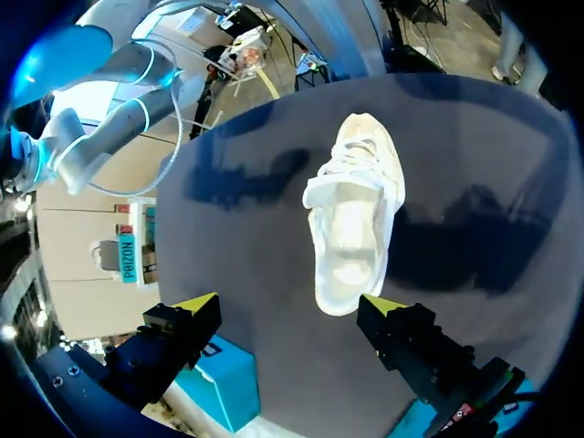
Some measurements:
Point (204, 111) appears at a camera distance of 1.92 m.
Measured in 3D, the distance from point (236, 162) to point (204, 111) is 2.12 m.
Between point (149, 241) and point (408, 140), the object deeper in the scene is point (149, 241).
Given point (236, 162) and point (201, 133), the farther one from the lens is point (201, 133).
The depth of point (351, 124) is 0.24 m.
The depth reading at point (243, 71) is 1.57 m.
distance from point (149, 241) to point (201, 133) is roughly 1.33 m
